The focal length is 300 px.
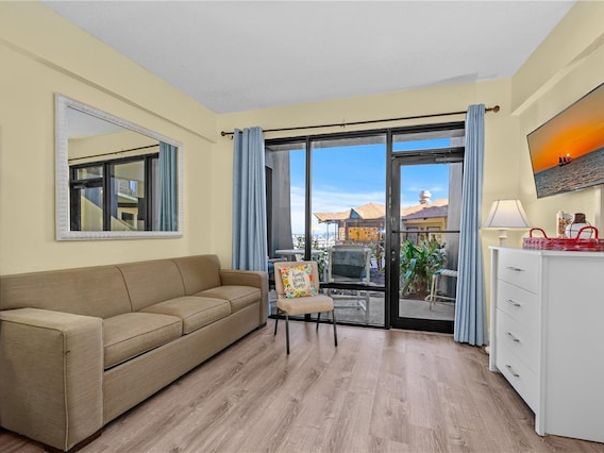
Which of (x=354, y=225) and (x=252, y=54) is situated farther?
(x=354, y=225)

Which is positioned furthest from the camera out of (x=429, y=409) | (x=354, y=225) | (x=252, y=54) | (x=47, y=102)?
(x=354, y=225)

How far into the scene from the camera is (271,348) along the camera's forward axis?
2.94m

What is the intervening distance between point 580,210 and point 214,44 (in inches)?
121

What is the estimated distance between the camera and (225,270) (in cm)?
372

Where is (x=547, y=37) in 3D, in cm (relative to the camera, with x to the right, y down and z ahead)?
(197, -152, 234)

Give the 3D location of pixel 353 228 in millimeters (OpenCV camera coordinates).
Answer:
(640, 20, 3689)

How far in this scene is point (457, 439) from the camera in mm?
1607

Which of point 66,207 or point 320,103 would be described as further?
point 320,103

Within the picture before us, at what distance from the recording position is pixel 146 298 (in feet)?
8.97

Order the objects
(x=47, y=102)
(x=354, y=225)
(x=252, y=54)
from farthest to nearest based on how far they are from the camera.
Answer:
(x=354, y=225) > (x=252, y=54) > (x=47, y=102)

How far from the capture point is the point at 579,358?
61.6 inches

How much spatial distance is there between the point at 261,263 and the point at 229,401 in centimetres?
191

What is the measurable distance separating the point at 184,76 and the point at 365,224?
251 centimetres

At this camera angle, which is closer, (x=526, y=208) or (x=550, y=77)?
(x=550, y=77)

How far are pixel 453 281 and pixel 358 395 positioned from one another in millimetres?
1841

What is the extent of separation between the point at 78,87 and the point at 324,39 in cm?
199

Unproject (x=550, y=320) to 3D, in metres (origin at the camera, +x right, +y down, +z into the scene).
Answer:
(1.38, 0.52, 1.61)

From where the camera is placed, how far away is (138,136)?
9.92ft

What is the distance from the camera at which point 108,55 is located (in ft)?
8.69

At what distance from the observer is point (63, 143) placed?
2.35 m

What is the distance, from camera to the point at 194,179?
12.5 feet

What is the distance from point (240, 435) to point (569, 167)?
2664 millimetres
